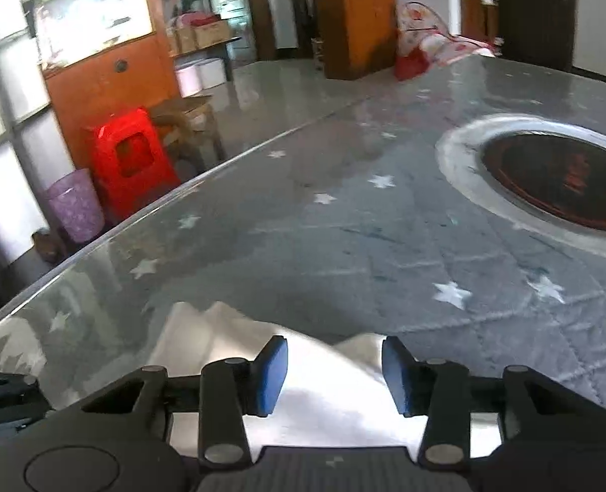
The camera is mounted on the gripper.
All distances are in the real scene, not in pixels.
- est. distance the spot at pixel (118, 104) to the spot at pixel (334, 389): 202.6cm
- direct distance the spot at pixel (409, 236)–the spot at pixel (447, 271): 4.5cm
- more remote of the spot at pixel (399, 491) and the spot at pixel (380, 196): the spot at pixel (380, 196)
